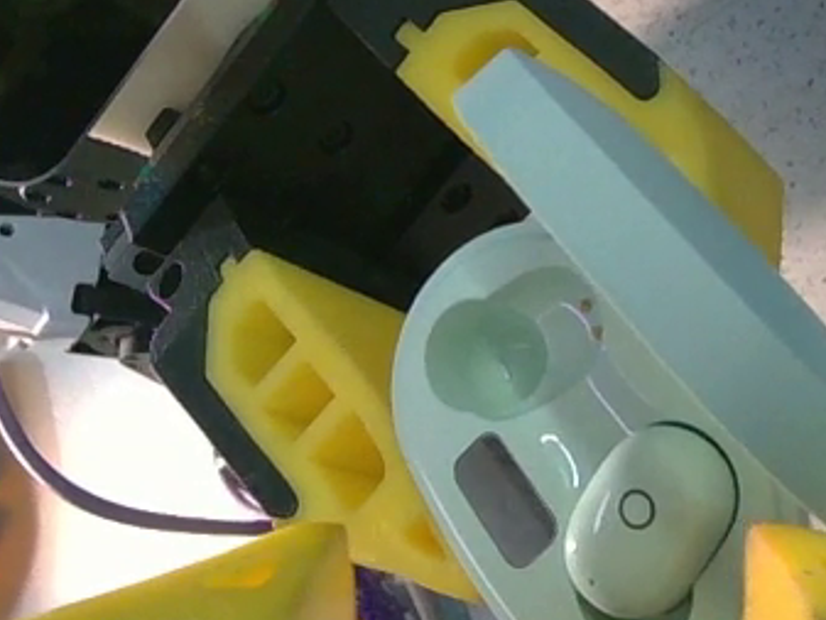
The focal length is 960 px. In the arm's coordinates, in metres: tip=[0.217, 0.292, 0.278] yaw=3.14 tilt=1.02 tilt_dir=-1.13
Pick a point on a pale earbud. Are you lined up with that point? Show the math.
Pale earbud: at (655, 510)
Where the gripper would land if lowered vertically: (620, 578)
Gap right in the picture ~ 0.005 m
Gap up in the picture ~ 0.007 m
Picture right, in the arm's axes = (cos(yaw), sin(yaw)) = (cos(3.14), sin(3.14)) = (-1.000, 0.002)
Picture up, in the arm's axes = (-sin(yaw), cos(yaw)) = (-0.002, -1.000)
Move = gap right * picture right + gap up * picture up = 0.005 * (-1.000, 0.002) + 0.007 * (-0.002, -1.000) = (-0.005, -0.007) m
Target = tip + move = (0.217, 0.292) + (-0.005, -0.007) = (0.212, 0.285) m
Distance to move = sqrt((-0.005)**2 + (-0.007)**2) = 0.009 m
Lined up (within 0.02 m)? 0.009 < 0.02, so yes
